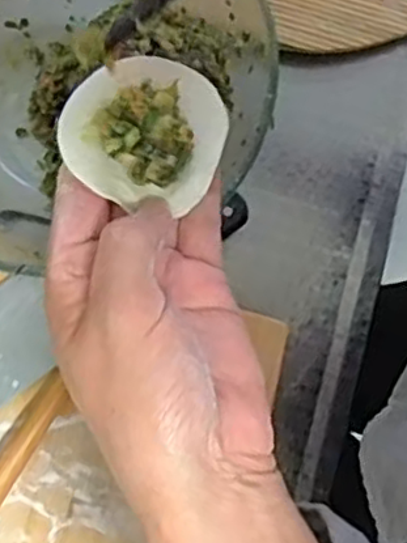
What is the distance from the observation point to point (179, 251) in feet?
1.008

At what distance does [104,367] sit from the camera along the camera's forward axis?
26.2 cm

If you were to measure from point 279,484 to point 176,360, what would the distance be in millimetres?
59

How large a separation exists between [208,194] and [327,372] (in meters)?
0.323

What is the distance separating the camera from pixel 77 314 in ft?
0.911

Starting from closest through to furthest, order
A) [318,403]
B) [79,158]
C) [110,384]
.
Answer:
[110,384] → [79,158] → [318,403]

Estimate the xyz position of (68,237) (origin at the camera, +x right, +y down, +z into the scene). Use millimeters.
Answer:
(-50, -13, 291)

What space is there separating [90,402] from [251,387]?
2.28 inches

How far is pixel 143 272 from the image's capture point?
273 mm

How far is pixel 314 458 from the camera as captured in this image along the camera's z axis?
593 millimetres

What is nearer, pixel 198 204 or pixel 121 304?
pixel 121 304

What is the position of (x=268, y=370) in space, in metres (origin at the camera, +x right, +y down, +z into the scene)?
(0.046, 0.070, 0.586)

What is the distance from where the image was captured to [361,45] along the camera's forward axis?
0.597m

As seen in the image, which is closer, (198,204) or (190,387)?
(190,387)

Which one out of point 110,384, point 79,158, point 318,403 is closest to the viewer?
point 110,384

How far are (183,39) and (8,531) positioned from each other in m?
0.353

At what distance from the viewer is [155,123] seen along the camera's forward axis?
11.49 inches

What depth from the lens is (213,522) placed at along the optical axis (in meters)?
0.261

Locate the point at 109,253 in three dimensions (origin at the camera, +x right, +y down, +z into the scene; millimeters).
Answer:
(-33, -7, 278)

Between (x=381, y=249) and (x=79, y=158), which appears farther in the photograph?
(x=381, y=249)

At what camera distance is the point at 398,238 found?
143.0cm

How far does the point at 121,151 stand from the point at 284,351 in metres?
0.322

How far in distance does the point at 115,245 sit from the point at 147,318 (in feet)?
0.102
